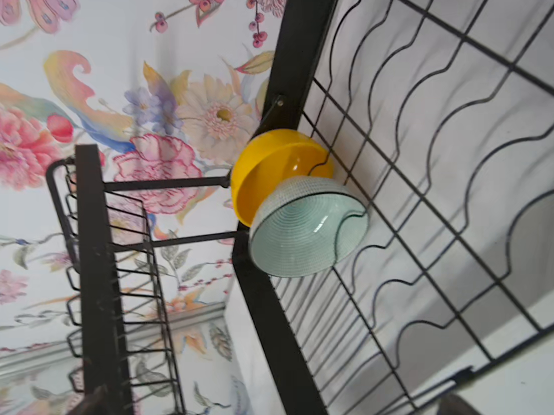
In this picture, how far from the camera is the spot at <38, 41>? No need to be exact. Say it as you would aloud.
fourteen inches
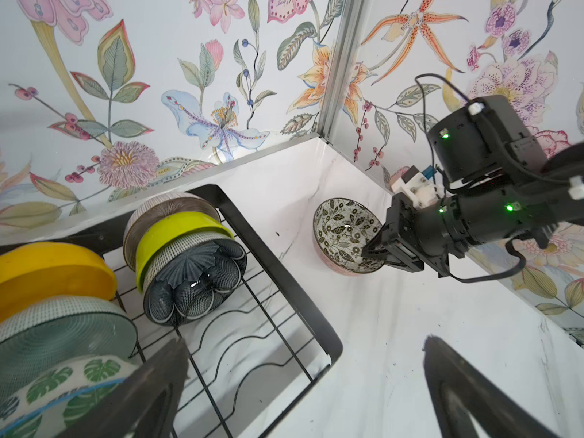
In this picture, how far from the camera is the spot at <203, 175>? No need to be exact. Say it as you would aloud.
twenty inches
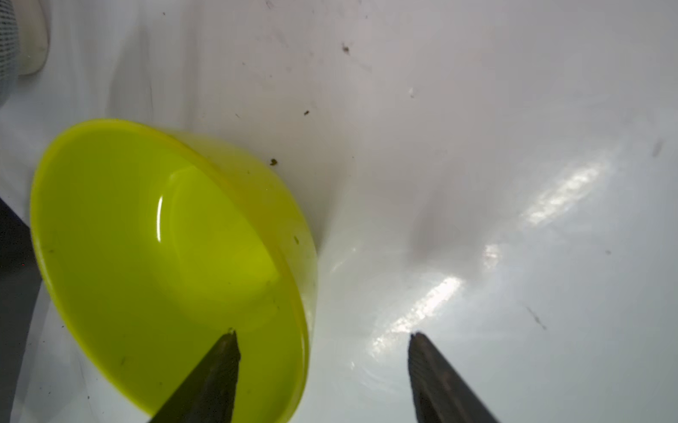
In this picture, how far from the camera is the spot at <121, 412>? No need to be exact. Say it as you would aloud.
ten inches
